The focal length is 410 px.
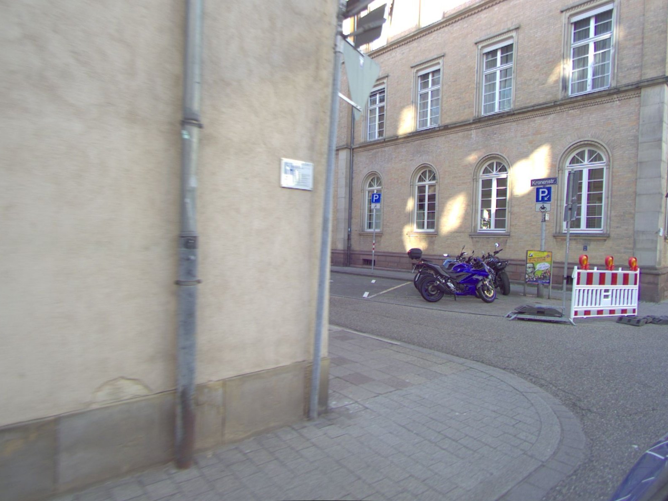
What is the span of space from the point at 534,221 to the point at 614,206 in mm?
2330

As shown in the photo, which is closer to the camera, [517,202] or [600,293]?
[600,293]

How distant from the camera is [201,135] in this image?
2.72 metres

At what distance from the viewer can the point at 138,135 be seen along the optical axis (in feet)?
8.11

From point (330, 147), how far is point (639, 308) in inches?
351

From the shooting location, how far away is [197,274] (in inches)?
102

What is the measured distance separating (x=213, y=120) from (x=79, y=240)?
1.11 m

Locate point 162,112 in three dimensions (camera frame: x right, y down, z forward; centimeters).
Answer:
(-107, -83, 256)

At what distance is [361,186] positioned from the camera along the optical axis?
66.4 feet

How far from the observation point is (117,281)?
2.44m

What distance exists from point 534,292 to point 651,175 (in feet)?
14.5

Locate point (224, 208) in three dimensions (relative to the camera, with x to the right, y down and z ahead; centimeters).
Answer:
(-76, -28, 288)

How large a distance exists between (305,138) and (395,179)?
51.7ft

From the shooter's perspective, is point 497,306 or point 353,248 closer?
point 497,306

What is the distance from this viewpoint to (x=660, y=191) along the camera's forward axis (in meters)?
11.5

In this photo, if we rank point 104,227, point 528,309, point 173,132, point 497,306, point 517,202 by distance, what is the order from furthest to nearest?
point 517,202, point 497,306, point 528,309, point 173,132, point 104,227

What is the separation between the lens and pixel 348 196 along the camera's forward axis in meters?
20.7

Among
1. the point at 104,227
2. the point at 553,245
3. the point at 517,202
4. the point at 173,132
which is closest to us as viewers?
the point at 104,227

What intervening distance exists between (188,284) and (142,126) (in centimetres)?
96

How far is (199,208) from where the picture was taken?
2.75 m

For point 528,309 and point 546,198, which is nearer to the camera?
point 528,309

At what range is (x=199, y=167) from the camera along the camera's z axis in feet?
8.99

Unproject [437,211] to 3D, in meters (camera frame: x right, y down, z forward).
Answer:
(4.23, -1.53, 16.94)
